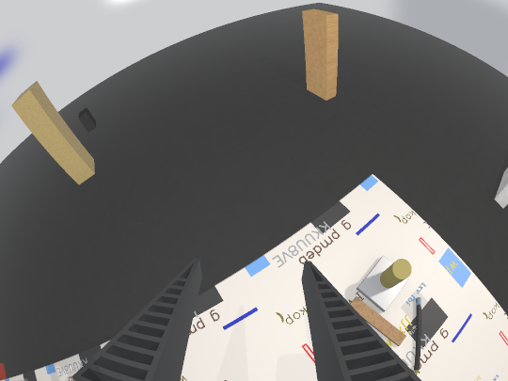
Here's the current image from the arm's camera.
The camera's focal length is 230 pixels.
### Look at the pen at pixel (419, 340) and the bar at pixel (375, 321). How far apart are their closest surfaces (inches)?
About 0.6 inches

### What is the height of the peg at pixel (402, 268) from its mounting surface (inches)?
About 1.9 inches

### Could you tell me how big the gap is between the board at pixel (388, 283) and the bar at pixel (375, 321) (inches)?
About 0.3 inches

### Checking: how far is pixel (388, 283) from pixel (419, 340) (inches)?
About 3.9 inches

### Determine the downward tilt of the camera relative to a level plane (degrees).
About 54°

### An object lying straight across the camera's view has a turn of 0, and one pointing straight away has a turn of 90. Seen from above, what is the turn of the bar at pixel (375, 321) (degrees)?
About 47°

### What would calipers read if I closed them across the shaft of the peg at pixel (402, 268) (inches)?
About 1.0 inches

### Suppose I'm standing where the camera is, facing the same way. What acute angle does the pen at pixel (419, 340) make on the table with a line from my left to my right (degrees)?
About 81°

